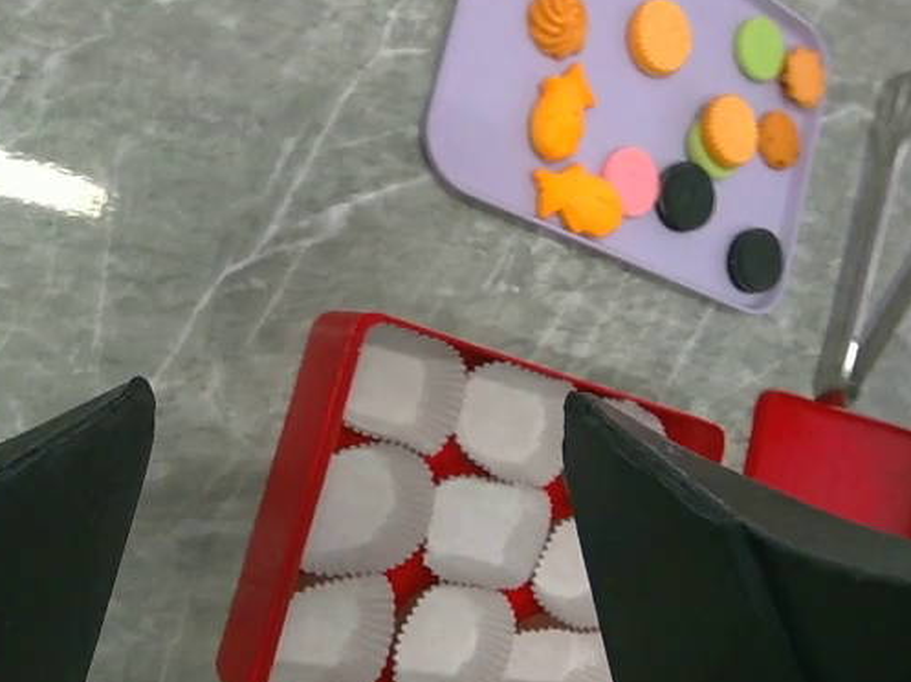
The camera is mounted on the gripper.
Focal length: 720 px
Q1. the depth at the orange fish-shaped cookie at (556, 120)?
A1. approximately 42.3 centimetres

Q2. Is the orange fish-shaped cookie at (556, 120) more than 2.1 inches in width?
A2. no

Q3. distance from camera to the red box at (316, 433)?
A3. approximately 33.0 centimetres

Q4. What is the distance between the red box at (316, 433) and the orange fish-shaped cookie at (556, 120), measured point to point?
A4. approximately 23.5 centimetres

